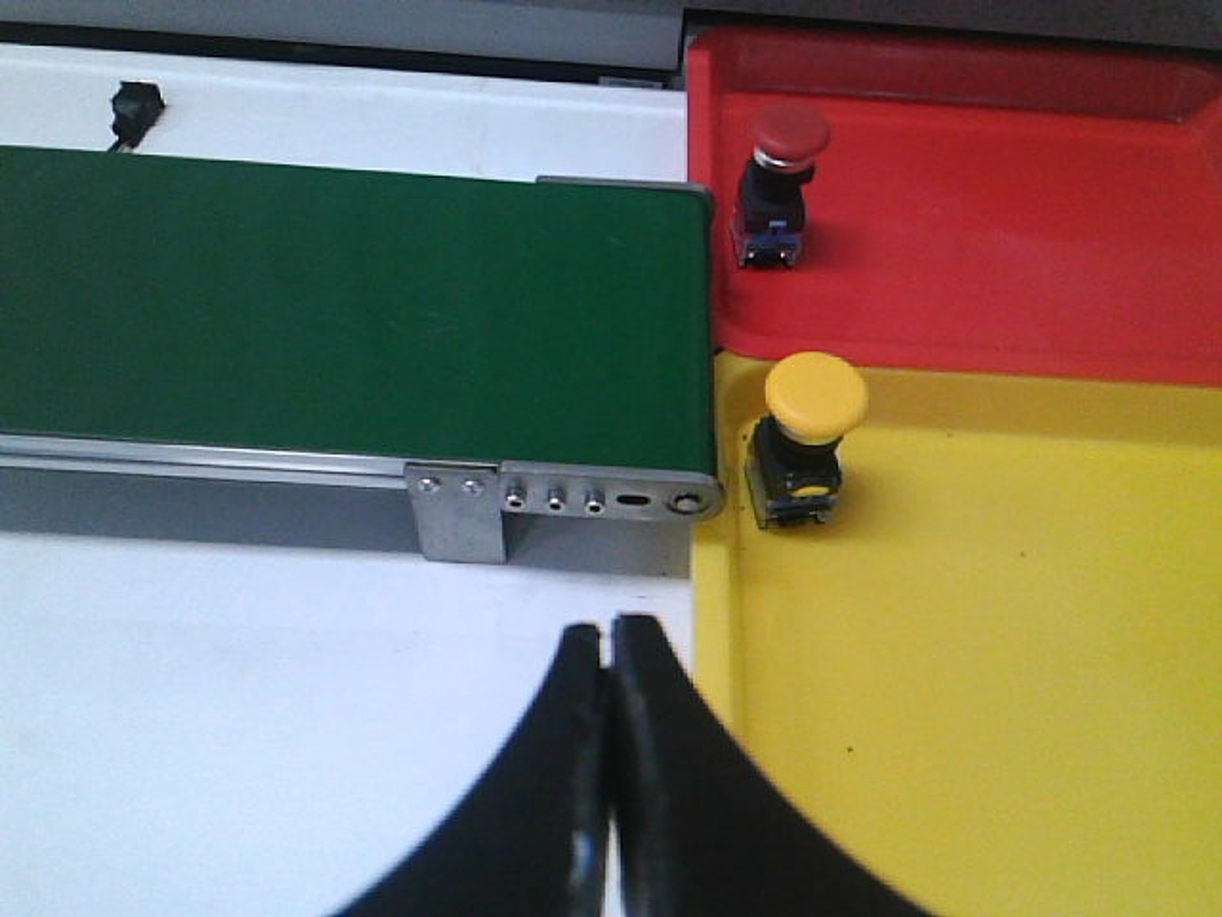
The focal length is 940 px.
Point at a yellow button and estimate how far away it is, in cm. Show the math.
Position in the image: (816, 396)
Edge pixels: (787, 358), (846, 432)
Apparent size = sqrt((846 - 787)**2 + (432 - 358)**2) = 95 px
Actual size ~ 3.6 cm
Depth = focal length * actual size / apparent size = 940 * 3.6 / 95 = 35.6 cm
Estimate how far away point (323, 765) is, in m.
0.335
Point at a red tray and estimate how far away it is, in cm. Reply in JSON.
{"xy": [1032, 230], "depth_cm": 50.7}
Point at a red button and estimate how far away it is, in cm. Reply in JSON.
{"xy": [787, 138], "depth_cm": 42.8}
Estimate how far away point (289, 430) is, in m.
0.333
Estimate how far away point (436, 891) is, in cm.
6.3
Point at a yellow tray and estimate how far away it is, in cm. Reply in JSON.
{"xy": [993, 669], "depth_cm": 36.1}
